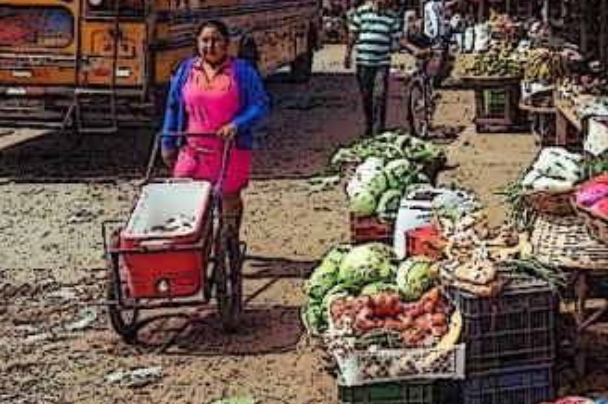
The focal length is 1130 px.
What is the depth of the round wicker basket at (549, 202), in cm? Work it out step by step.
Edge pixels: (523, 199), (574, 199)
True span ≈ 27.3 cm
Apparent span = 574 − 523 = 51 px
Distance = focal length × true span ÷ apparent span = 1130 × 27.3 ÷ 51 = 604.9 cm
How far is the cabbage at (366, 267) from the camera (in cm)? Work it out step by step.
Edge pixels: (338, 267), (395, 267)
True span ≈ 31.2 cm
Apparent span = 395 − 338 = 57 px
Distance = focal length × true span ÷ apparent span = 1130 × 31.2 ÷ 57 = 618.5 cm
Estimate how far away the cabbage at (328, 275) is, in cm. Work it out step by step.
Edge pixels: (350, 246), (311, 297)
True span ≈ 36.6 cm
Apparent span = √((350 − 311)² + (297 − 246)²) = 64 px
Distance = focal length × true span ÷ apparent span = 1130 × 36.6 ÷ 64 = 646.2 cm
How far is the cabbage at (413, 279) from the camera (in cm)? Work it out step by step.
Edge pixels: (415, 257), (415, 300)
True span ≈ 21.8 cm
Apparent span = 300 − 257 = 43 px
Distance = focal length × true span ÷ apparent span = 1130 × 21.8 ÷ 43 = 572.9 cm
